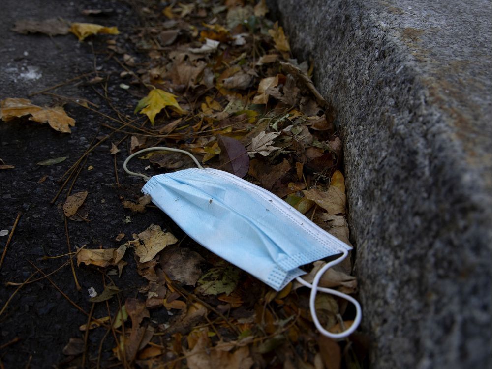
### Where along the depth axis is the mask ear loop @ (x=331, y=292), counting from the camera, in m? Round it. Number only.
0.44

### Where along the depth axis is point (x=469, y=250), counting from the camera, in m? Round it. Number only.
0.35

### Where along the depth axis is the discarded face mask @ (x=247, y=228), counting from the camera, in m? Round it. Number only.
0.49

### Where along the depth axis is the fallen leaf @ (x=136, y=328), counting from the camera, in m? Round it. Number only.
0.46

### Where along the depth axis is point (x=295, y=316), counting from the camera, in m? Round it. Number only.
0.45

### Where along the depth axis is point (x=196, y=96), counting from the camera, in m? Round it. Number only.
0.69

